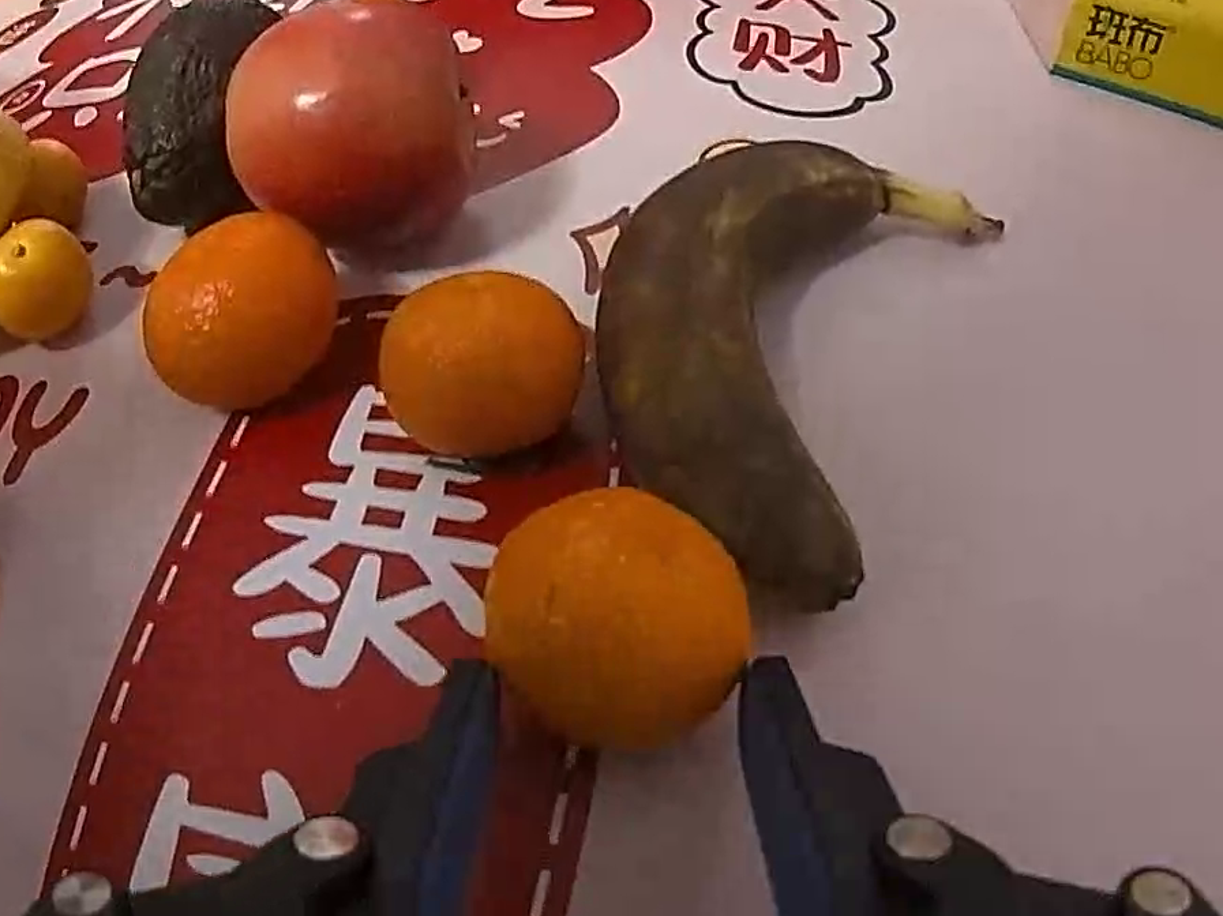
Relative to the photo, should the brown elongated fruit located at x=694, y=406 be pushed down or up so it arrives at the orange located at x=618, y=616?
down
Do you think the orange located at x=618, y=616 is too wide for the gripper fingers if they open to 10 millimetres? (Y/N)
Y.
